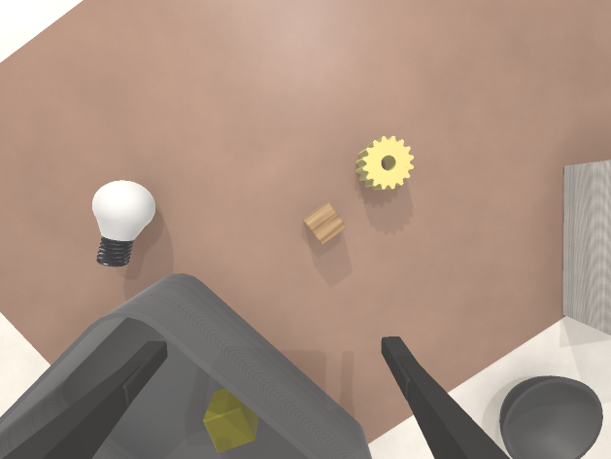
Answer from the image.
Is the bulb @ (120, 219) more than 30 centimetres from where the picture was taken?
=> No.
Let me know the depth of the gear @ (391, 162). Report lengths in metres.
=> Approx. 0.162 metres.
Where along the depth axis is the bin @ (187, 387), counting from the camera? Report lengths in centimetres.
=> Approx. 18.6 centimetres.
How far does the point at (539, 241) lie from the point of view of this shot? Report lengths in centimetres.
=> Approx. 18.8 centimetres.
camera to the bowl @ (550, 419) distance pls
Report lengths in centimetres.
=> Approx. 20.6 centimetres.
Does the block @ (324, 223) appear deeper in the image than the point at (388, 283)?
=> No.
